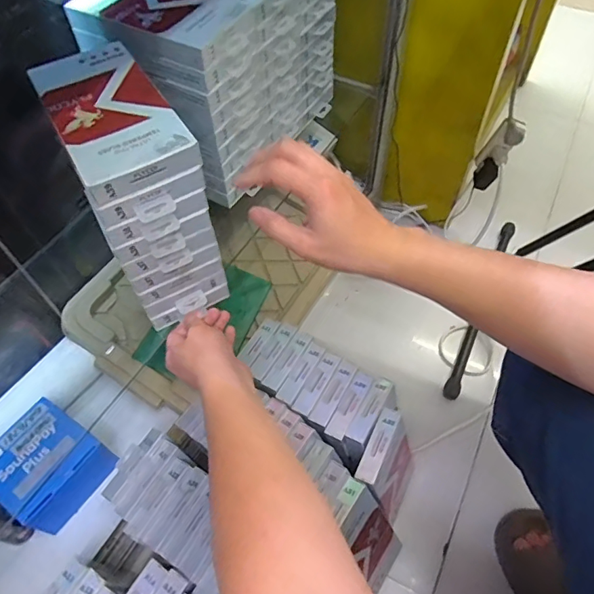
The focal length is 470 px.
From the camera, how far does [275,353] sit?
0.687 m

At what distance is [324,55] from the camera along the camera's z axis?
2.390 ft

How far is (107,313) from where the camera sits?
782mm

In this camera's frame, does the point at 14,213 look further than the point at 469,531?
No

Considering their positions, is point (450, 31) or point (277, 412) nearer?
point (277, 412)

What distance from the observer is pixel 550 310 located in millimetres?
362

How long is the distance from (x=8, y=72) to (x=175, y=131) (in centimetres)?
29.0

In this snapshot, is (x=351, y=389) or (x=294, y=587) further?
(x=351, y=389)

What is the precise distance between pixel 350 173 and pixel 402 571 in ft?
2.517

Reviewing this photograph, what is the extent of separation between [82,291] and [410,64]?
26.58 inches

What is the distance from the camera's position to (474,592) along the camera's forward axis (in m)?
0.699

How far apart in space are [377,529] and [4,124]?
71.1 cm

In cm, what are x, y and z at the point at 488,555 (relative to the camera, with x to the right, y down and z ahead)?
(29.2, 39.5, 72.4)

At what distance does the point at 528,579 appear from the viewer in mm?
673

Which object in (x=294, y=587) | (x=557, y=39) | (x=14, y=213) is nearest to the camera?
(x=294, y=587)

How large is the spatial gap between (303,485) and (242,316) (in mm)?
476

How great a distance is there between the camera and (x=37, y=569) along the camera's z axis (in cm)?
64.8

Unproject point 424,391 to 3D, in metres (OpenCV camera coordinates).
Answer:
(0.236, 0.174, 0.876)

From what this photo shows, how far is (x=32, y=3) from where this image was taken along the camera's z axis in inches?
21.54

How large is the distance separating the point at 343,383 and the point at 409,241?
310 millimetres

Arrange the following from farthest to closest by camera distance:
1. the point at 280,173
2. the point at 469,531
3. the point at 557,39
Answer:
the point at 557,39, the point at 469,531, the point at 280,173

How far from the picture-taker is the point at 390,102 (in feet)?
2.692

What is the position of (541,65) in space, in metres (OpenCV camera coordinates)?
(0.682, -0.646, 1.322)
